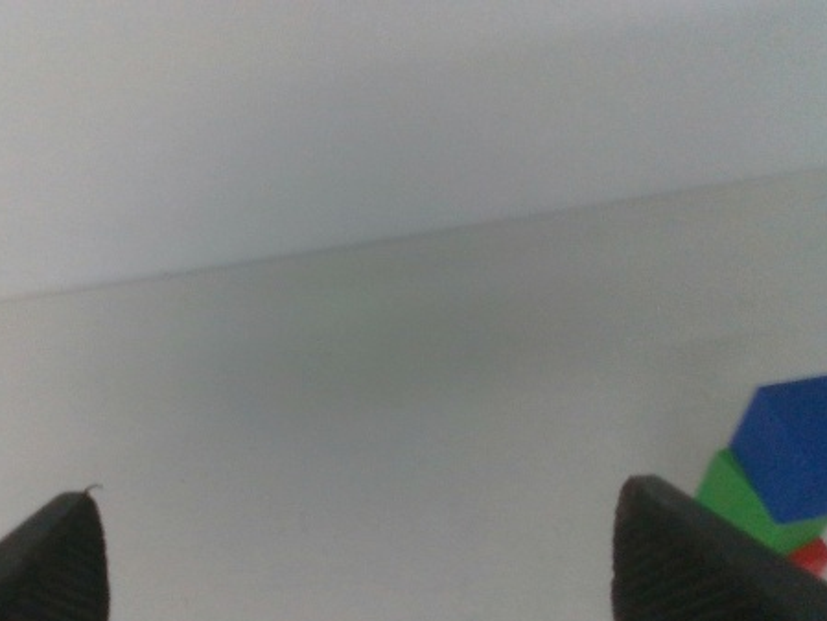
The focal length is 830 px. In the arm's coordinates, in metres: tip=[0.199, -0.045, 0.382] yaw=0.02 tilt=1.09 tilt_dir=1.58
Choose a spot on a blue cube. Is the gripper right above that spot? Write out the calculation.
Blue cube: at (822, 443)
Where the gripper would land: below the picture
Gap right in the picture ≈ 0.227 m
Gap up in the picture ≈ 0.162 m
Picture right, in the arm's axes = (cos(yaw), sin(yaw)) = (cos(0.02), sin(0.02)) = (1.000, 0.020)
Picture up, in the arm's axes = (-sin(yaw), cos(yaw)) = (-0.020, 1.000)
Move = gap right × picture right + gap up × picture up = 0.227 × (1.000, 0.020) + 0.162 × (-0.020, 1.000) = (0.224, 0.167) m
Target = tip + move = (0.199, -0.045) + (0.224, 0.167) = (0.423, 0.122) m
Length of the move = √(0.224² + 0.167²) = 0.279 m
Lined up (within 0.02 m)? 0.279 ≥ 0.02, so no
